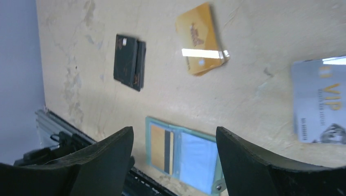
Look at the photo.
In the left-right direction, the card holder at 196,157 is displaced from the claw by 3.5 cm to the right.
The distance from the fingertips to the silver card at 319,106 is 15.5 cm.
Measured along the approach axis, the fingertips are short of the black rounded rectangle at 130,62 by 19.8 cm.
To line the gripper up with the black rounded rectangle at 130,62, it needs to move 8.4 cm to the left.
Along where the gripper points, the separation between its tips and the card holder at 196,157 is 4.8 cm.
